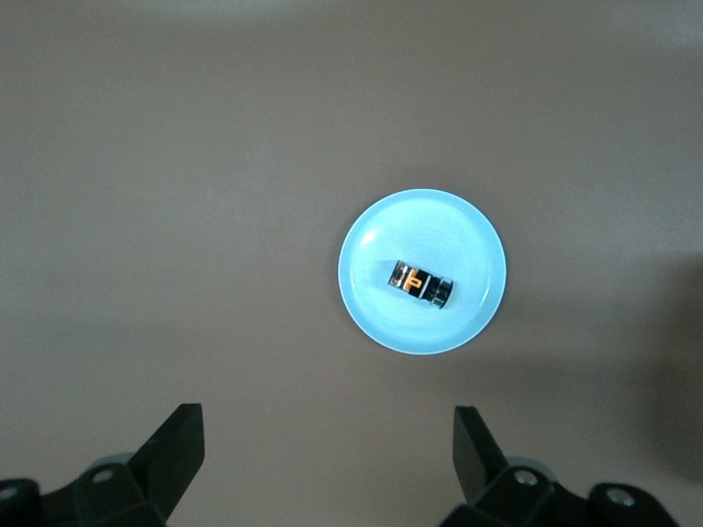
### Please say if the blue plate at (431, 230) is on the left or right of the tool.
Right

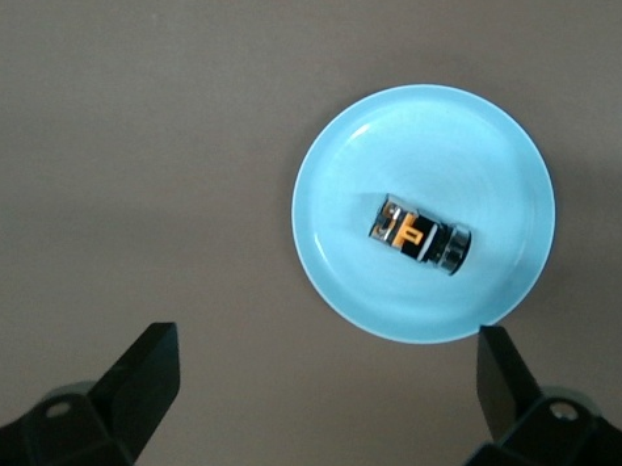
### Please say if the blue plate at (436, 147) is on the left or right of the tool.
Right

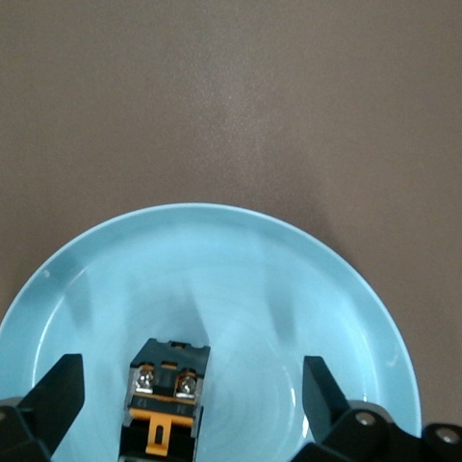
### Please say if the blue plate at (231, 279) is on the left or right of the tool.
Right

